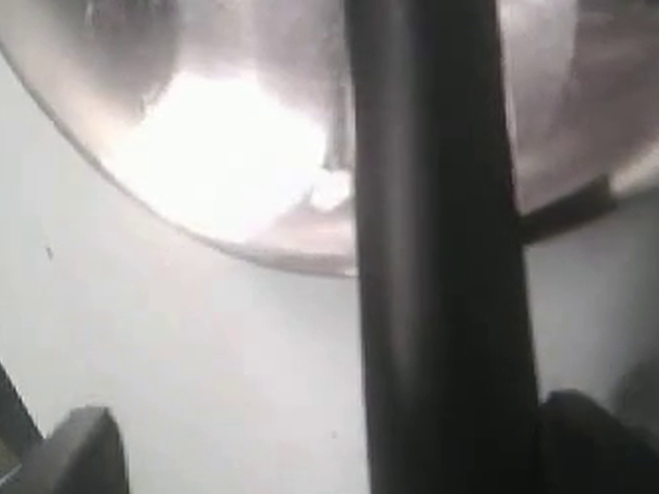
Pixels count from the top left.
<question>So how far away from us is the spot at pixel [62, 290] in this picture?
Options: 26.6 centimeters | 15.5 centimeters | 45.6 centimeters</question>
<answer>26.6 centimeters</answer>
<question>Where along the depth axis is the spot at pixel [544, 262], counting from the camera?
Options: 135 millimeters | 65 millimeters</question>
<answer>135 millimeters</answer>
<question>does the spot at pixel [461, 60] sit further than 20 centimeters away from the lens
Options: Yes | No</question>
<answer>No</answer>
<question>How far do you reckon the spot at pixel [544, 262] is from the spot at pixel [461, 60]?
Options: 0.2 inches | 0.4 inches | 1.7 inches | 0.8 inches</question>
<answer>1.7 inches</answer>
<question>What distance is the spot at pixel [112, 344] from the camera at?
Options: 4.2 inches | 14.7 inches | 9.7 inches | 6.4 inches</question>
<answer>9.7 inches</answer>
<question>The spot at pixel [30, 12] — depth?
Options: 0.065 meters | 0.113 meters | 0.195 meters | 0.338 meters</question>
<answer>0.195 meters</answer>
